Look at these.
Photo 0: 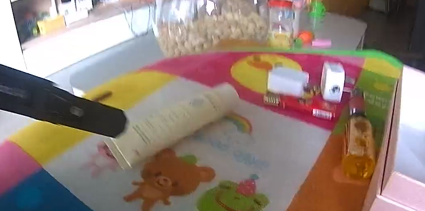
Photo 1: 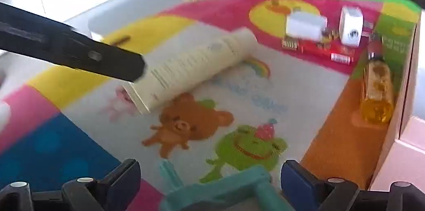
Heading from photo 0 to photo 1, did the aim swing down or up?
down
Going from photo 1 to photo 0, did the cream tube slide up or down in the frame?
down
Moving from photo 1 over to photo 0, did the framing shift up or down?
up
